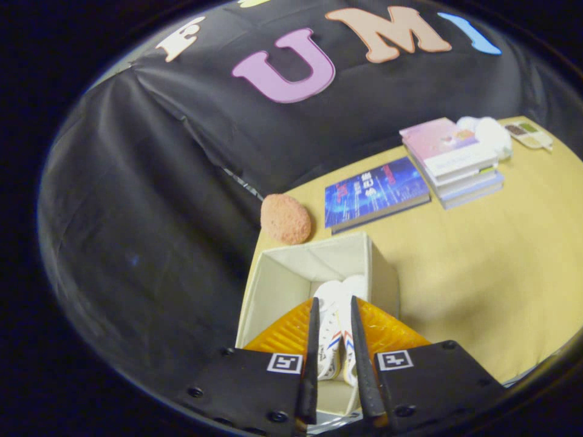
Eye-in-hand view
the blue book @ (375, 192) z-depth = 45 cm
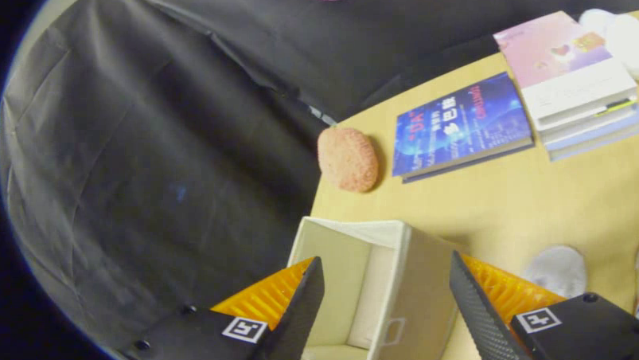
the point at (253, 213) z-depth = 79 cm
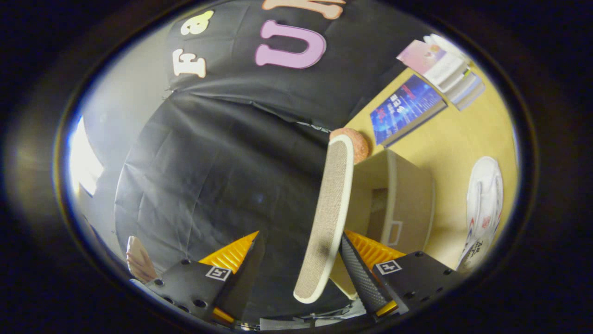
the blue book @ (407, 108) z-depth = 31 cm
